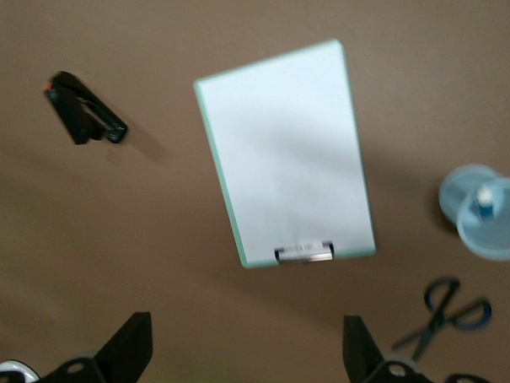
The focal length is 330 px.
Ignoring sideways offset, the whiteboard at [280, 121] is ahead of the fingertips along the tool axis by 33.7 cm.
Lining up the fingers on the whiteboard means moving them 2.7 cm right and 14.3 cm up.
